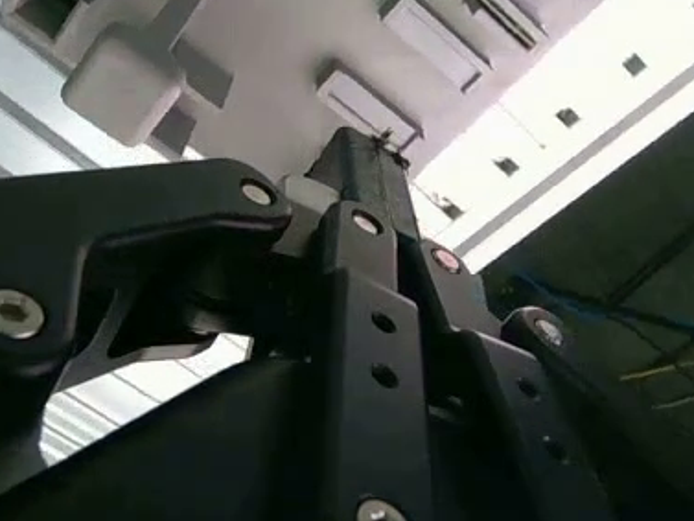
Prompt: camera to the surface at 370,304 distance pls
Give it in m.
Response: 0.096

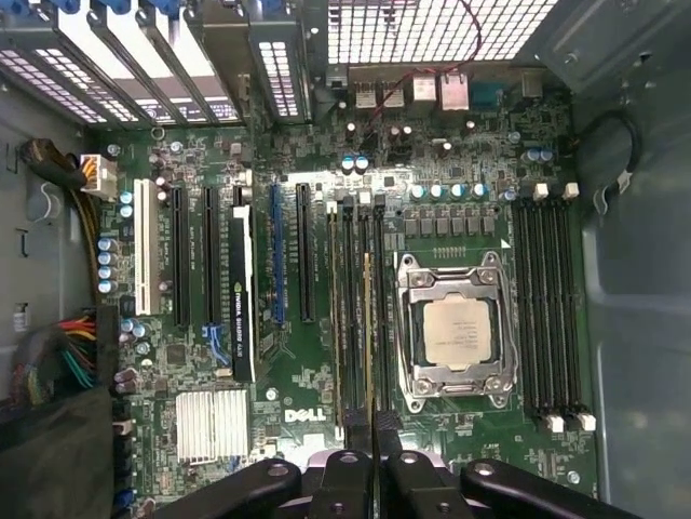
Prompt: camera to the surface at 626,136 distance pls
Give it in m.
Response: 0.241

